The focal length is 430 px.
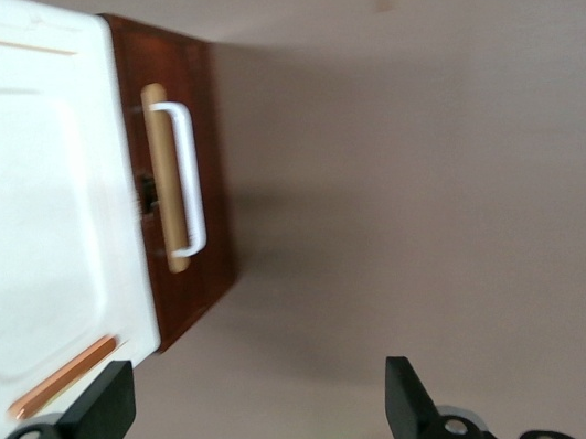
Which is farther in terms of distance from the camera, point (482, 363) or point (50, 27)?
point (482, 363)

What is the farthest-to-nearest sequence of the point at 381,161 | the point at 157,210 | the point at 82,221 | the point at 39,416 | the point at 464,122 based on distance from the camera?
1. the point at 381,161
2. the point at 464,122
3. the point at 157,210
4. the point at 82,221
5. the point at 39,416

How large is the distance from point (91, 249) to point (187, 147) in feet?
0.473

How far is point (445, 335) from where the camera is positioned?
1.919 ft

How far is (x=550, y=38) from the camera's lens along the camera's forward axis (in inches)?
17.81

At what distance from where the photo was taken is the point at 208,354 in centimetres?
71.6

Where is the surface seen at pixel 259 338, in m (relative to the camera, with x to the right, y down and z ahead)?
(-0.052, 0.186, 0.676)

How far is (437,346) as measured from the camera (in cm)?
59.3

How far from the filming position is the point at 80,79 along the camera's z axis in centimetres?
35.5

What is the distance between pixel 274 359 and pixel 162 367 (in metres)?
0.216

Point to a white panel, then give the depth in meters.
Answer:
(21, 224), 0.305 meters

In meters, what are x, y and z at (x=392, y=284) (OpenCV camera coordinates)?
(0.135, 0.088, 0.585)

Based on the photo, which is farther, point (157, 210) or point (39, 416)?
point (157, 210)

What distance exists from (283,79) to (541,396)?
536 mm

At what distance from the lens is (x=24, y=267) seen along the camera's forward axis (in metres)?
0.307

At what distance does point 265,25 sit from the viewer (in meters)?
0.533

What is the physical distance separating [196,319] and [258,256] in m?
0.142

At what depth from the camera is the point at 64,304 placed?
34.1 centimetres
